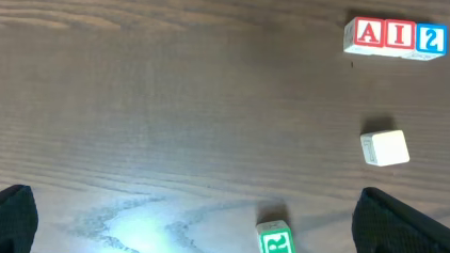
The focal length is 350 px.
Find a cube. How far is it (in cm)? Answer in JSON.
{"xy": [277, 247], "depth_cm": 31.7}
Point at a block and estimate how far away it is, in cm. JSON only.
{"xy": [384, 144], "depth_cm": 32.8}
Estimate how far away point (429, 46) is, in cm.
33.9
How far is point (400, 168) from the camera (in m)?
0.35
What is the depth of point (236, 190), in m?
0.36
